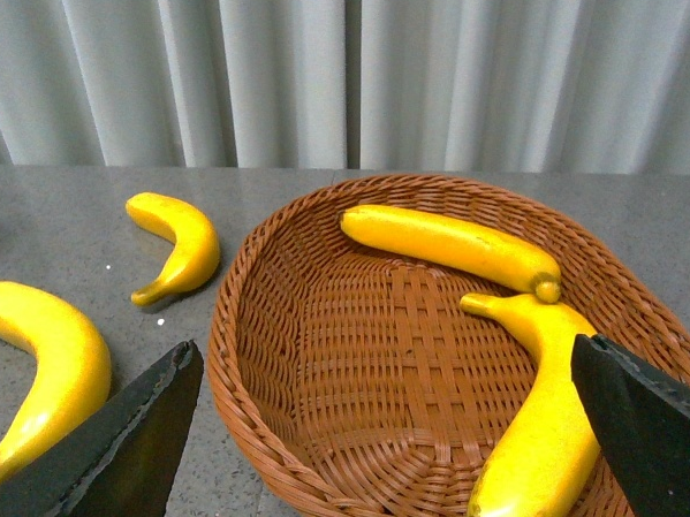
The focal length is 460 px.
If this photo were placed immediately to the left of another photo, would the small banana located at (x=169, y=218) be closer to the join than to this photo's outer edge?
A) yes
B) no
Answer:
B
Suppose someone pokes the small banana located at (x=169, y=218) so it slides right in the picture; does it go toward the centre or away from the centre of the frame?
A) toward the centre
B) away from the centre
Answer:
A
